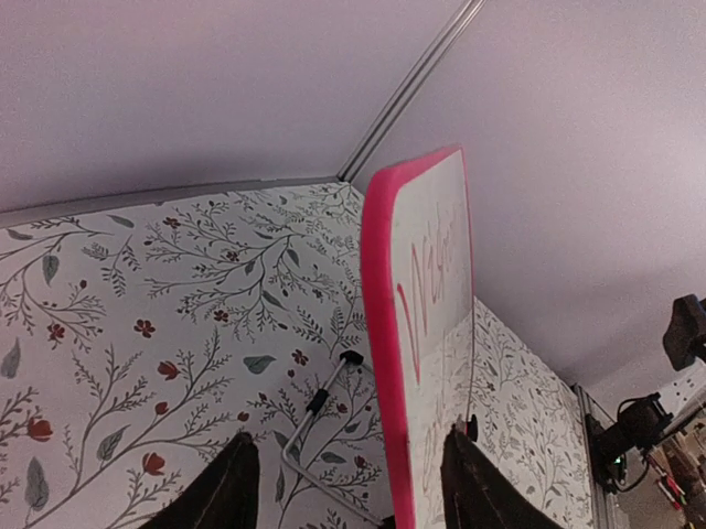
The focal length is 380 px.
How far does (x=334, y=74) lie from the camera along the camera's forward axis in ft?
1.741

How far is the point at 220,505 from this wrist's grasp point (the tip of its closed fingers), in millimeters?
41

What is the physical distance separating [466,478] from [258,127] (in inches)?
19.79

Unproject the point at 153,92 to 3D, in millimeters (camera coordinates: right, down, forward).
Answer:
(-190, -163, 307)

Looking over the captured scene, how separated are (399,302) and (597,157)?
751 mm

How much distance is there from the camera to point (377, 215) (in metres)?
0.082

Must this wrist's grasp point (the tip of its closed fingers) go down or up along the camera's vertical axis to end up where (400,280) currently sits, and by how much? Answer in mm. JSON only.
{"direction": "up", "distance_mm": 47}

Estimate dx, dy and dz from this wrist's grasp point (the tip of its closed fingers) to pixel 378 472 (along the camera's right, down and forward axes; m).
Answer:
(0.024, 0.127, 0.188)

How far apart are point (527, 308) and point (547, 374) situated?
5.90 inches

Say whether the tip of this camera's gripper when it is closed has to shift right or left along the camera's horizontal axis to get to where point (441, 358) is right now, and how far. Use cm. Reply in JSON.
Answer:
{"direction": "right", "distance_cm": 3.9}

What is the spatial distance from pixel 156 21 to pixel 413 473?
1.183 ft

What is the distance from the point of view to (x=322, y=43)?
17.74 inches

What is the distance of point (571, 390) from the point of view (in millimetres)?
718

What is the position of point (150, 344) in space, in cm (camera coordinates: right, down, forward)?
(-14.9, 6.4, 25.0)

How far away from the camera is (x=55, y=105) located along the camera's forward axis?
22.7cm

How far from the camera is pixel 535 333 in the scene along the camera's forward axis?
2.445 feet

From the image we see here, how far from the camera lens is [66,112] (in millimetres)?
242

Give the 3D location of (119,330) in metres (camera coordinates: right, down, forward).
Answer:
(-0.170, 0.052, 0.240)

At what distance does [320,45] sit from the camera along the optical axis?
450 millimetres

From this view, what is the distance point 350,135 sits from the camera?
744mm

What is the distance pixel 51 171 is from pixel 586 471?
2.684ft

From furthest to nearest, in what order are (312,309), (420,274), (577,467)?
(577,467)
(312,309)
(420,274)

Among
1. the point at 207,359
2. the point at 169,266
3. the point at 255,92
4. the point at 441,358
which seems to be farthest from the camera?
the point at 255,92

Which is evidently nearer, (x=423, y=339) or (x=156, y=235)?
(x=423, y=339)

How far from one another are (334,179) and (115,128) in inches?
22.07

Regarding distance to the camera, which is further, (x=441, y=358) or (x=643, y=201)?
(x=643, y=201)

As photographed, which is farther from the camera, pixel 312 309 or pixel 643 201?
pixel 643 201
